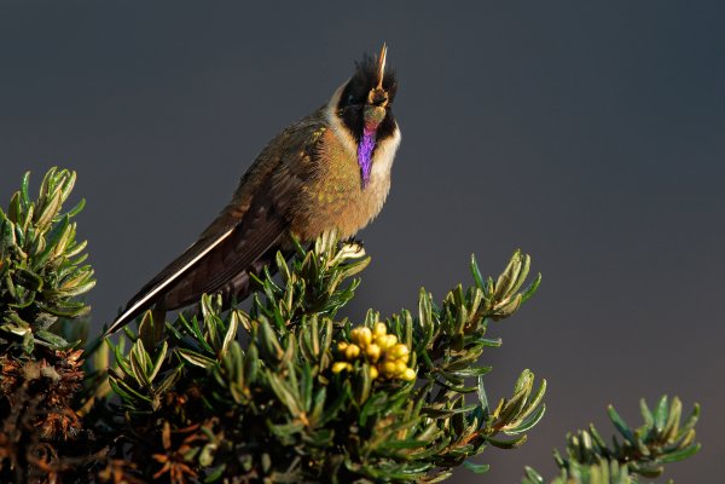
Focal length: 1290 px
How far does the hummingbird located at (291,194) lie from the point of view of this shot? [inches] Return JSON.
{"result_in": 13.6}
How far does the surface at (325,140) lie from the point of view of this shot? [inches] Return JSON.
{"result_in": 14.0}
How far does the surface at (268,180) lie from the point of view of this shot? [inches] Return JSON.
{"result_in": 13.9}
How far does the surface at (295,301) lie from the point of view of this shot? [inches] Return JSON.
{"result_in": 9.5}
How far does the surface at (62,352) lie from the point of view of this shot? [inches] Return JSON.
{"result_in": 9.2}
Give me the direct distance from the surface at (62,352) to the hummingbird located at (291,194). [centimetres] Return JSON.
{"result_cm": 12.4}
